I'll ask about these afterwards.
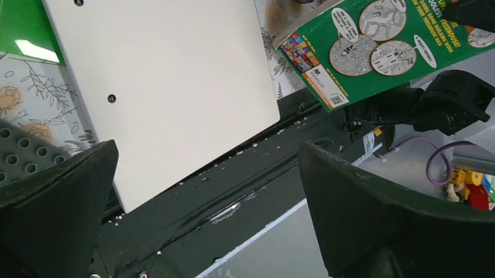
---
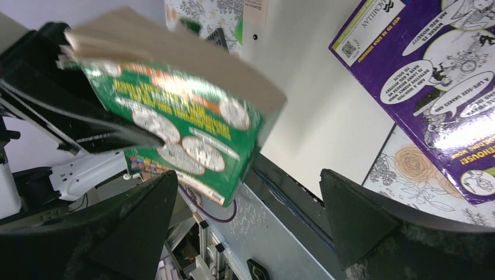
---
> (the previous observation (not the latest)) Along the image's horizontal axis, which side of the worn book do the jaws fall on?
left
